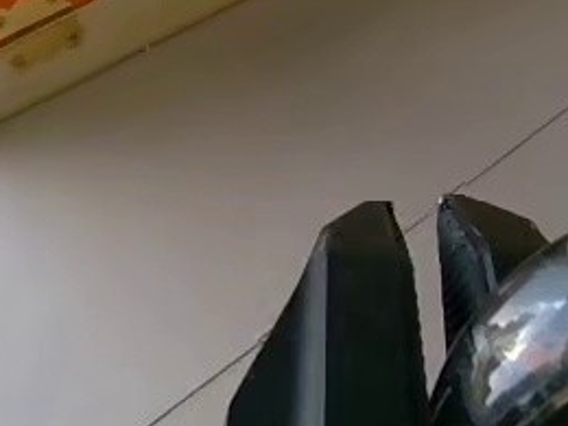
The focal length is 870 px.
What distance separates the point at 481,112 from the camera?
232 millimetres

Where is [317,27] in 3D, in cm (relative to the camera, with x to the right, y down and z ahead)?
(1.1, -6.2, 28.6)

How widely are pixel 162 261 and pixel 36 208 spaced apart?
0.053 metres

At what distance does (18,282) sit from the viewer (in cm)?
23.5

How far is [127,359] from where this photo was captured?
206 mm

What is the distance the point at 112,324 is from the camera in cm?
21.5

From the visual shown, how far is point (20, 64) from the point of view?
28.4 cm

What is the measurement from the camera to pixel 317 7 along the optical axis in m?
0.295

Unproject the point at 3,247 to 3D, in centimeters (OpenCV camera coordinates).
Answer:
(-7.9, 1.0, 24.7)

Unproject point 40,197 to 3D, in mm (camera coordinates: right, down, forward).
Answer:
(-72, -5, 259)

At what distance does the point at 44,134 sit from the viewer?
28.2cm

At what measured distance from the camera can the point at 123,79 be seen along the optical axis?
293mm

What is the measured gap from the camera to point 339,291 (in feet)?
0.239
